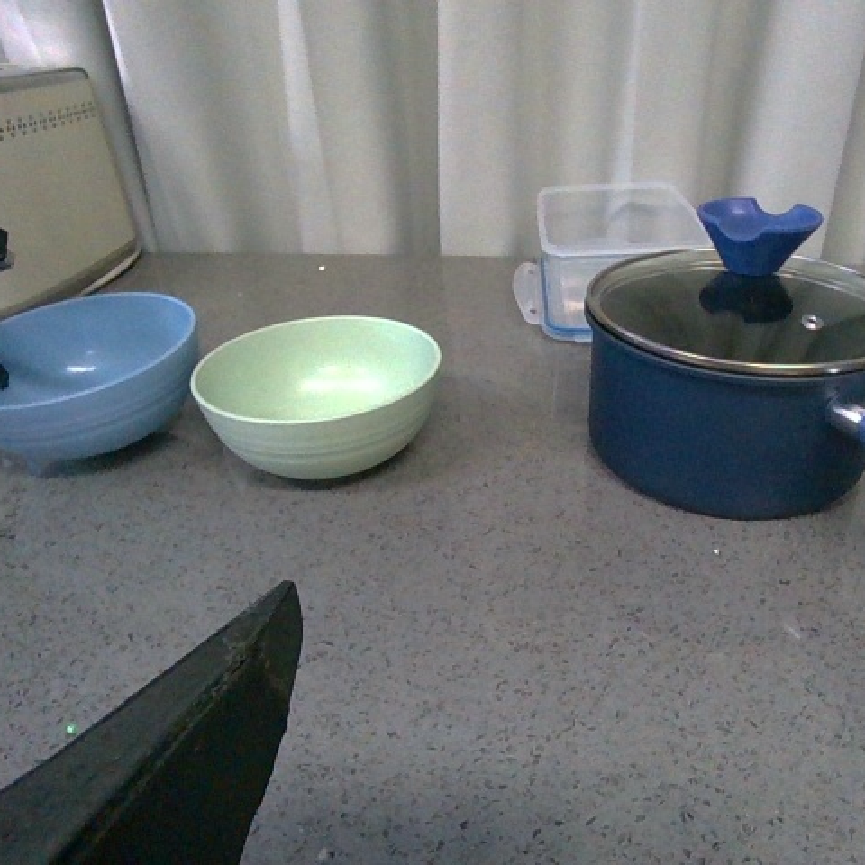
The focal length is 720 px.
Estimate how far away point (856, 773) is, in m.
0.24
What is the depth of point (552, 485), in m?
0.39
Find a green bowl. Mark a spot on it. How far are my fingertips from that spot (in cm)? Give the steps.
Where the fingertips would meet: pixel (581, 602), depth ~ 10.0 cm
Green bowl: pixel (310, 397), depth ~ 44.8 cm
Forward = object depth - fingertip depth = 44.8 - 10.0 = 34.8 cm
Right of the fingertips ~ -14.2 cm
Down from the fingertips ~ -5.0 cm
Distance = sqrt(forward**2 + right**2 + down**2) = sqrt(34.8**2 + (-14.2)**2 + (-5.0)**2) = 37.9 cm
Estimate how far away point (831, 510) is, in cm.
36.9
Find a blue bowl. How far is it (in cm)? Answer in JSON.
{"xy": [98, 364], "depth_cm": 46.1}
